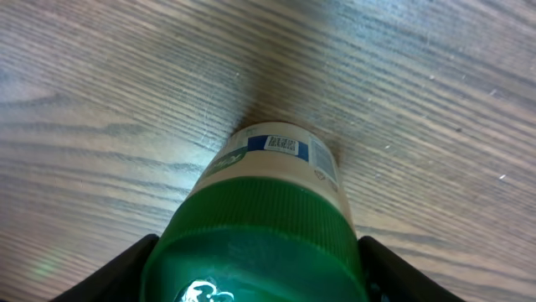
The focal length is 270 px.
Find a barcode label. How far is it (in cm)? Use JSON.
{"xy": [280, 143], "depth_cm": 11.1}
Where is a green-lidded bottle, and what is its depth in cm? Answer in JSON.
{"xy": [257, 244], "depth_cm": 6.6}
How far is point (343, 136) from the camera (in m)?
0.140
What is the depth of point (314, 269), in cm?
6.6
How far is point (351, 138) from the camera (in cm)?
14.0
